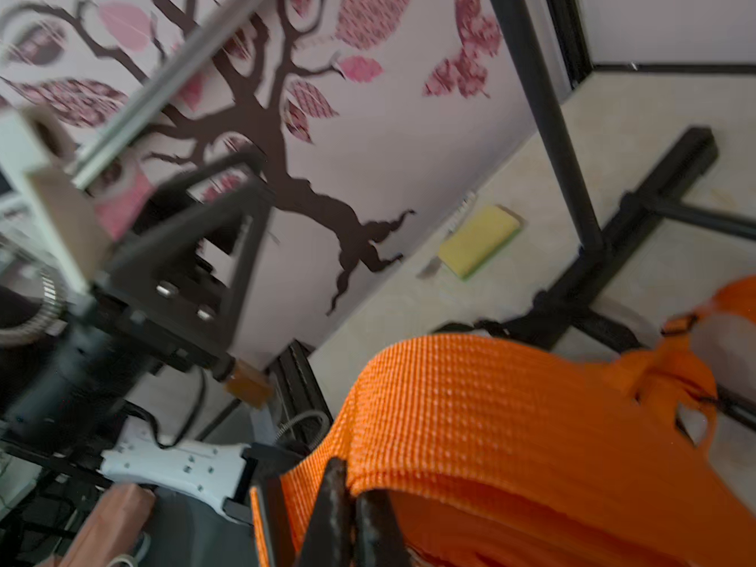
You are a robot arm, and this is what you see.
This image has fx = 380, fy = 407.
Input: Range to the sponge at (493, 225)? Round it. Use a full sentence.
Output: Measured from the camera, the sponge at (493, 225) is 57 centimetres away.
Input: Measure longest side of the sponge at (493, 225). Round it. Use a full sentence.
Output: The actual length of the sponge at (493, 225) is close to 12 centimetres.
